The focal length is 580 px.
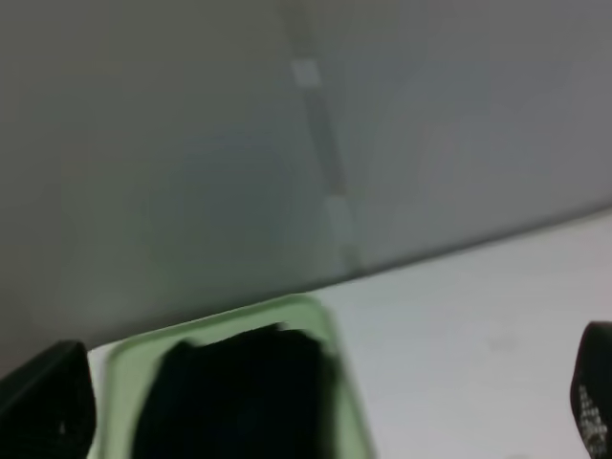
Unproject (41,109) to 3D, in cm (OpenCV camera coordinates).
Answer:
(-22.3, -9.9, 49.7)

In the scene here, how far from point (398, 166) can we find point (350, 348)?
0.199 meters

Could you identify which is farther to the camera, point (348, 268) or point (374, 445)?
point (348, 268)

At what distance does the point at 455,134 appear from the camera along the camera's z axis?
61.7 centimetres

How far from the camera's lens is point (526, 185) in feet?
2.262

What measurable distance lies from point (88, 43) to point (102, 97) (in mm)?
47

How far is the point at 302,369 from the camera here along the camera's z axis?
58.3 cm

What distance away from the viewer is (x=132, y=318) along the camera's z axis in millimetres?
687

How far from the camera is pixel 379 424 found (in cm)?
52.7

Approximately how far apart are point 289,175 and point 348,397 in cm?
22.7

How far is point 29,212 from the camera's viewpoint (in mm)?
563

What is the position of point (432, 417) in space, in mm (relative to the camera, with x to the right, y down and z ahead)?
(114, 171, 525)

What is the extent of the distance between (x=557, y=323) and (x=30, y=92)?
0.534m

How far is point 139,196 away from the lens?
0.576m

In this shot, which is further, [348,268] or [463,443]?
[348,268]

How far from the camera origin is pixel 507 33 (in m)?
0.553

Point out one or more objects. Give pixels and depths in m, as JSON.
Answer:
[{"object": "shirt", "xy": [240, 392], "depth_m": 0.571}, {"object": "tray", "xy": [349, 412], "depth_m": 0.538}]
